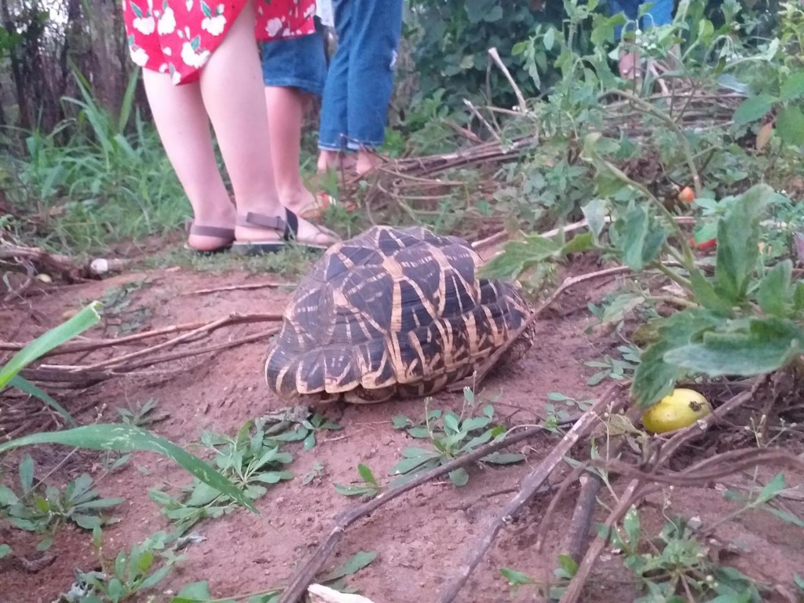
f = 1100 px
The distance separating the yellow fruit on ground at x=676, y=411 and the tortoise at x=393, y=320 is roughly 31.3 centimetres.
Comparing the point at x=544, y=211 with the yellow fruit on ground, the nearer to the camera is the yellow fruit on ground.
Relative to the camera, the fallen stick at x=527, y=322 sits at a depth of 119.2 centimetres.
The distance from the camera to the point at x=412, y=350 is 114.6 centimetres.
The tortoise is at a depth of 115.8 centimetres.
